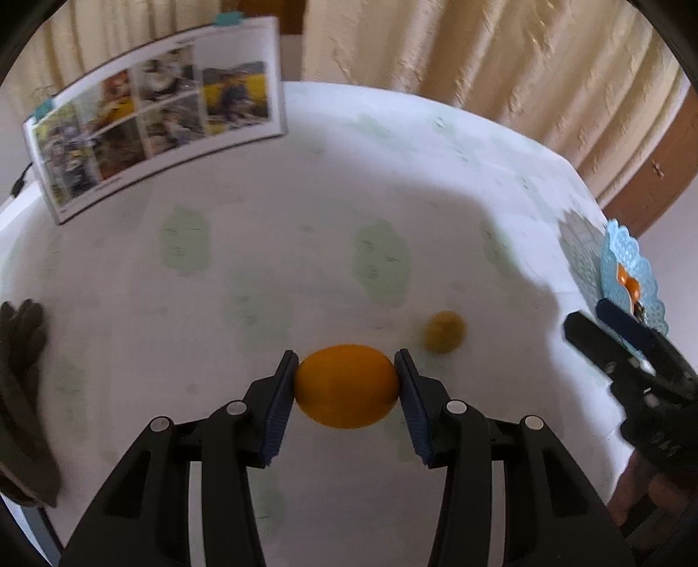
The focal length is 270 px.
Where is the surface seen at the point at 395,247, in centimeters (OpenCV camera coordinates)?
(3.8, -3.2, 20.3)

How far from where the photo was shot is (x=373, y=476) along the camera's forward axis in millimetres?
129

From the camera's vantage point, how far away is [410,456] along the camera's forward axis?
137mm

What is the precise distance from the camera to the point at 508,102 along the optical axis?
43.2 centimetres

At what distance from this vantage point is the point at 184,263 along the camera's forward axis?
0.171 meters

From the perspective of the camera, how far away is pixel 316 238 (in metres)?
0.196

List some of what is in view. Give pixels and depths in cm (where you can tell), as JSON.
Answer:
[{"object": "basket", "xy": [628, 261]}, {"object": "photo board", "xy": [152, 113], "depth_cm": 16.4}, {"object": "small yellow fruit", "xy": [445, 332], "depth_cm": 15.7}, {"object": "white tablecloth", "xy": [262, 261], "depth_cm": 18.1}, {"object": "dark glove", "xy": [22, 348]}]

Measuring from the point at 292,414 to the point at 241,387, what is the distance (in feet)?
0.113

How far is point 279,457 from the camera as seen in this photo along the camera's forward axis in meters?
0.127

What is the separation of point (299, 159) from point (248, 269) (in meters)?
0.126

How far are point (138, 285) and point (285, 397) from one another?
0.155 metres

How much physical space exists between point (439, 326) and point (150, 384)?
190 millimetres

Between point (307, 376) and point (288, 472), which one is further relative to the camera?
point (288, 472)

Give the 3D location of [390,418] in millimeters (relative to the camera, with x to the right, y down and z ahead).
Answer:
(27, 79, 146)

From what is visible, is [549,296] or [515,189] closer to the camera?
[549,296]

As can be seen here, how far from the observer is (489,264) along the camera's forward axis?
21.2 cm

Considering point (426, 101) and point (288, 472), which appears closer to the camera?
point (288, 472)

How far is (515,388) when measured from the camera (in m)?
0.164
